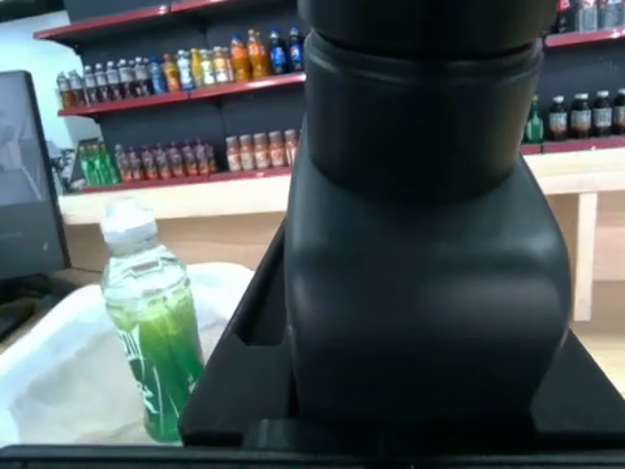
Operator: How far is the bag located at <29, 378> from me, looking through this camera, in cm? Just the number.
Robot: 32.6
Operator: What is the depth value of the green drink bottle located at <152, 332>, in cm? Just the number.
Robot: 29.7
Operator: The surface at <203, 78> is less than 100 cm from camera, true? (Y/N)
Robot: N
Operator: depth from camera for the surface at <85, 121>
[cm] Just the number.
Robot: 248.9
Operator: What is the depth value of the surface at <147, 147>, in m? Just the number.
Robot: 2.277
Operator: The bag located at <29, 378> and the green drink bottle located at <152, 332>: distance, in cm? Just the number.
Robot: 10.7
